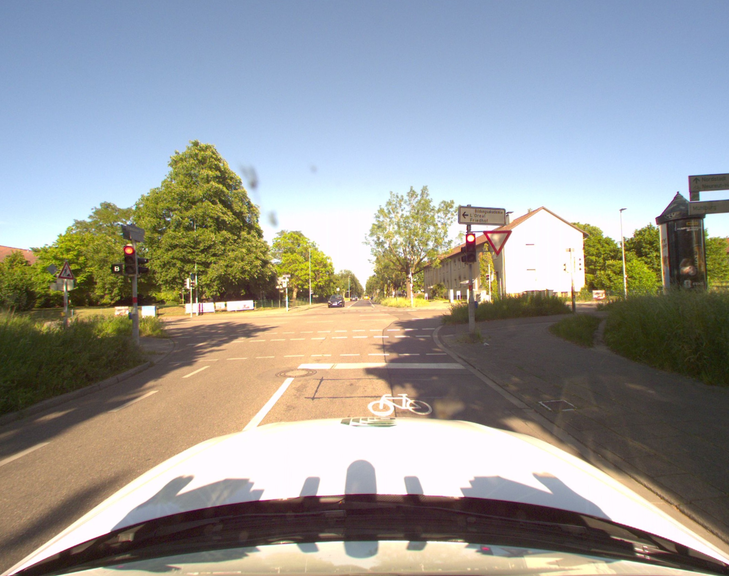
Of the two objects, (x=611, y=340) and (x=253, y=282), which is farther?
(x=253, y=282)

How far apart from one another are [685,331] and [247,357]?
28.6 feet

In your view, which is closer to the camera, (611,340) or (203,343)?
(611,340)

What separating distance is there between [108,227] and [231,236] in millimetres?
30569

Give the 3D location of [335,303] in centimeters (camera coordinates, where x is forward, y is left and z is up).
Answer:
(3720, 324, -176)

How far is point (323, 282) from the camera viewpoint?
54021mm

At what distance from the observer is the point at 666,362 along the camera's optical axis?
5636mm

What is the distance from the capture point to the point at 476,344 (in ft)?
29.3

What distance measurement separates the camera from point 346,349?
8902 millimetres

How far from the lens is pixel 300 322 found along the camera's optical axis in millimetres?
19042

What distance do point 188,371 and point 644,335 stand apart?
30.2 feet

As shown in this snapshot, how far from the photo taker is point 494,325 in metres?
12.2

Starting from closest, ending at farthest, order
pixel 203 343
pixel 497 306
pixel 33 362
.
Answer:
pixel 33 362, pixel 203 343, pixel 497 306

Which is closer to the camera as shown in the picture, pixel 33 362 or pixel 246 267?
pixel 33 362

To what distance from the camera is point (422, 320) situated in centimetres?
1721

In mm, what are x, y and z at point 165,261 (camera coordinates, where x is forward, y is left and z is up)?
(28438, 16924, 2197)

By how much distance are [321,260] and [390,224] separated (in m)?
16.5

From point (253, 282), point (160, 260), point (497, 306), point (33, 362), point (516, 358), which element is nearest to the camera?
point (33, 362)

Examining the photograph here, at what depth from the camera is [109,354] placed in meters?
6.76

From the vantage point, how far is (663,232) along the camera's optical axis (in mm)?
16193

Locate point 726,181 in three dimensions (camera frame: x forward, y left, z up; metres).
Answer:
(5.22, -5.62, 1.63)

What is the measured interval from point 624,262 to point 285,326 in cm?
3521

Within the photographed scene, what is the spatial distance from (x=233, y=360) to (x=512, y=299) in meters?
11.9
